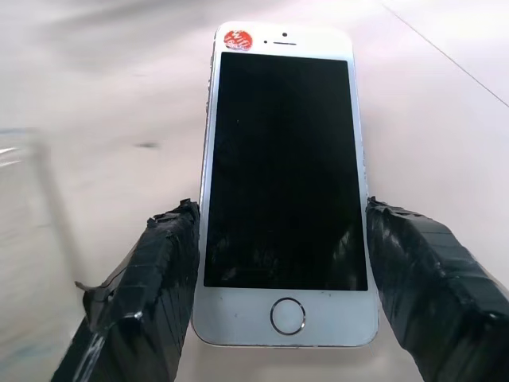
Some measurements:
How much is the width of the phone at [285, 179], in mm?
roughly 56 millimetres

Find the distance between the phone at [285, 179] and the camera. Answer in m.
roughly 0.11 metres

